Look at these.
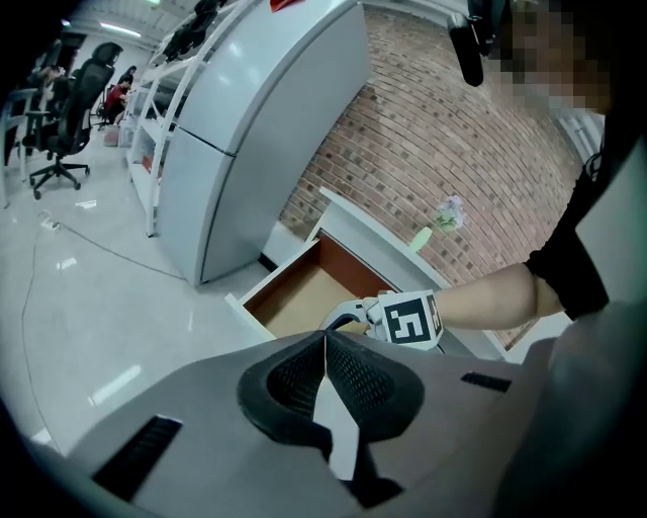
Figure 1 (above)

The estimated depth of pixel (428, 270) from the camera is 308 millimeters.
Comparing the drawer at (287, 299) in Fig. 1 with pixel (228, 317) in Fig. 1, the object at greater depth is pixel (228, 317) in Fig. 1.
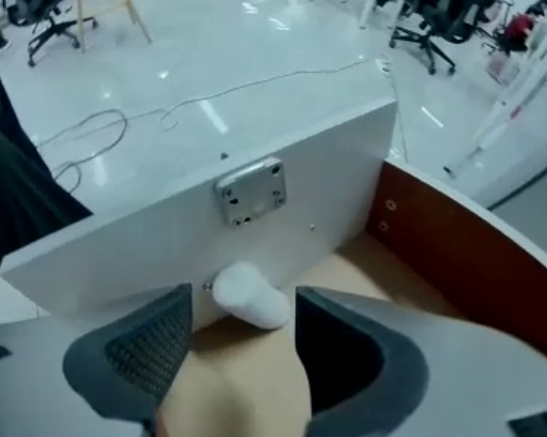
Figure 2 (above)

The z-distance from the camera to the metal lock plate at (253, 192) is 130 millimeters.
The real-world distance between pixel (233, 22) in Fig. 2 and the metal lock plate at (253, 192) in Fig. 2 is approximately 1674 millimeters.
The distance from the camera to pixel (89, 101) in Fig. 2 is 729 millimeters.
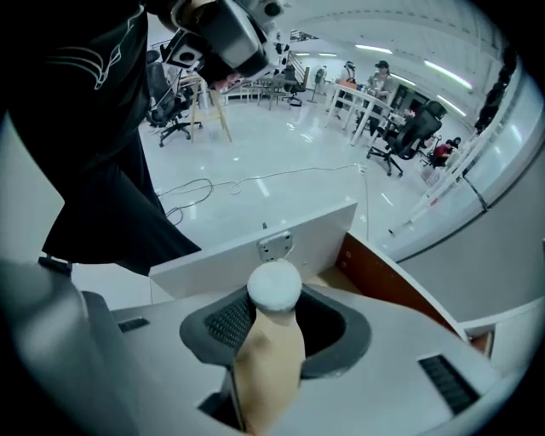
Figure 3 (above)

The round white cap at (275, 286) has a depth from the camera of 86 millimeters.
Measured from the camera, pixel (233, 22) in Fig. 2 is 1132 millimeters away.
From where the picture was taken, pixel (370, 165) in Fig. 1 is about 816 millimeters away.
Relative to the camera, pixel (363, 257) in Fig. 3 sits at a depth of 198 millimeters.
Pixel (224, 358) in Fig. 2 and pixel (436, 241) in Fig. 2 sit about 225 millimeters from each other.
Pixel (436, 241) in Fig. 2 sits 196 millimeters from the camera.
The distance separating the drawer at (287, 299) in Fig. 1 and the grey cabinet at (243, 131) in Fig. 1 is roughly 560 millimeters.
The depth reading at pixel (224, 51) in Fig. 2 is 992 millimeters.
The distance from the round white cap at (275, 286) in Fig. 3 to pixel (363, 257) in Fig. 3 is 195 millimeters.
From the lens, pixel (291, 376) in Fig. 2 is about 188 millimeters away.
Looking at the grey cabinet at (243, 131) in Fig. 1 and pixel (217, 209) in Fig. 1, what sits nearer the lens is the grey cabinet at (243, 131) in Fig. 1.
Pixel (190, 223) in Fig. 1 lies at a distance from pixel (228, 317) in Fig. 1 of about 502 millimeters.
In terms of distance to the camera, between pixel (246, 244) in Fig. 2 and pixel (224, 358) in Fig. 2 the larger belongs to pixel (224, 358) in Fig. 2.
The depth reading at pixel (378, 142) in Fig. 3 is 1846 millimeters.
